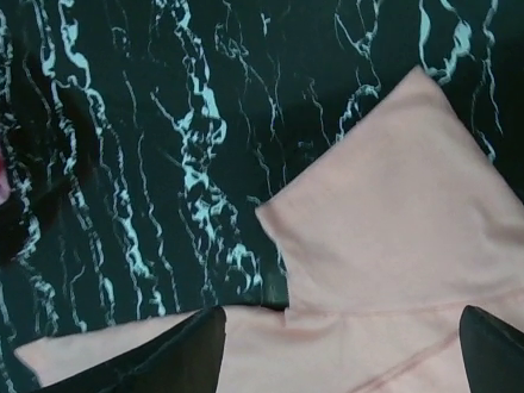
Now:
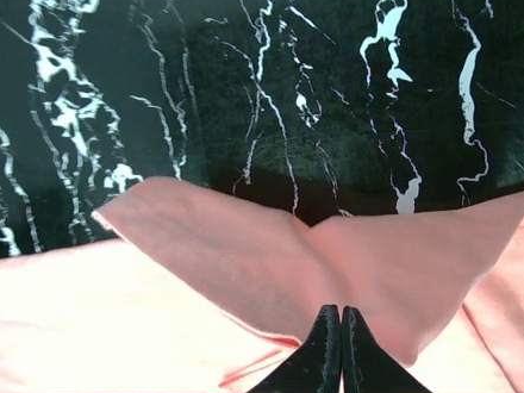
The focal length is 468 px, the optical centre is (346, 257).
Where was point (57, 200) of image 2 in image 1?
[193, 272]
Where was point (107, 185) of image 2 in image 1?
[229, 259]
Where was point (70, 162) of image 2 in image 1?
[203, 244]
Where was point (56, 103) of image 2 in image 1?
[195, 203]
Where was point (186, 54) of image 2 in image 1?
[285, 166]
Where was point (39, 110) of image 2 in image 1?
[184, 208]
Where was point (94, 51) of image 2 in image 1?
[222, 167]
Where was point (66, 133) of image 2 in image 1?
[201, 225]
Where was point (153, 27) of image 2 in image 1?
[262, 150]
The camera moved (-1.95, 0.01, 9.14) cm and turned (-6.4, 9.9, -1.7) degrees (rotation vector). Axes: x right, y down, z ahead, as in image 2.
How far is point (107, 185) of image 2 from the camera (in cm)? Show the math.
In image 1: (229, 259)
Lens distortion: small
Corrected for the turn = (229, 259) rotated by (6.4, -9.9, 1.7) degrees = (138, 200)
Parallax in x = 138 − 107 = 31 px
Pixels from centre = 138 − 346 = -208 px
Depth = (focal length × move right − pixels from centre × move ahead) ÷ parallax = (468 × (-1.95) − (-208) × 9.14) ÷ 31 = (-912.6 − (-1901.12)) ÷ 31 = 988.52 ÷ 31 = 31.9 cm
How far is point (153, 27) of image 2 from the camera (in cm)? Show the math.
In image 1: (262, 150)
Lens distortion: small
Corrected for the turn = (262, 150) rotated by (6.4, -9.9, 1.7) degrees = (175, 83)
Parallax in y = 83 − 27 = 56 px
Pixels from centre = 83 − 257 = -174 px
Depth = (focal length × move down − pixels from centre × move ahead) ÷ parallax = (468 × 0.01 − (-174) × 9.14) ÷ 56 = (4.68 − (-1590.36)) ÷ 56 = 1595.04 ÷ 56 = 28.5 cm
